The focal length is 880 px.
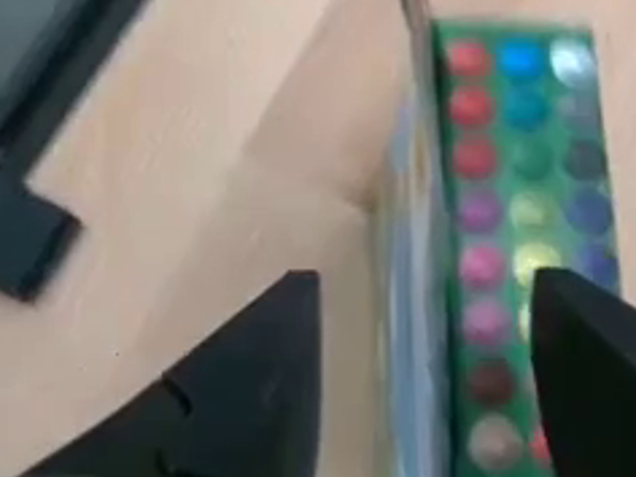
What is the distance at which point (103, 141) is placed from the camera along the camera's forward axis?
22.7 cm

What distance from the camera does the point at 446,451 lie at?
0.120 meters

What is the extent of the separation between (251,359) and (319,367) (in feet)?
0.068

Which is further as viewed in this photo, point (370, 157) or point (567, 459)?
point (370, 157)

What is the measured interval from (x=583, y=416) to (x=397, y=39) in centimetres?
16.9

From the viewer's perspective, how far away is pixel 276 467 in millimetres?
75

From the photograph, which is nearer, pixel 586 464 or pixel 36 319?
pixel 586 464

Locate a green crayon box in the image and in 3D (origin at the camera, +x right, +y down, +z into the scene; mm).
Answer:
[510, 287], at (28, 7, 126)

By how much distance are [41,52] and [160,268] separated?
0.227 feet

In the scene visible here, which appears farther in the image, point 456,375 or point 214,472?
point 456,375

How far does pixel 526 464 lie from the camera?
11.9 cm

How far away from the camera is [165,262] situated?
8.64 inches

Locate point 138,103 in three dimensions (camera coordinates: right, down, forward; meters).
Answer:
(-0.047, -0.036, 0.230)

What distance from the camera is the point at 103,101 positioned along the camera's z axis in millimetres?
230

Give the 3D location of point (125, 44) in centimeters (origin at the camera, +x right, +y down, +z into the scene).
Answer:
(-5.2, -5.3, 23.5)

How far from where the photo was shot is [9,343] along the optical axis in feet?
0.699

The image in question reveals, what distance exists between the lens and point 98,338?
214mm

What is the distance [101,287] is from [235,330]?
0.138 m
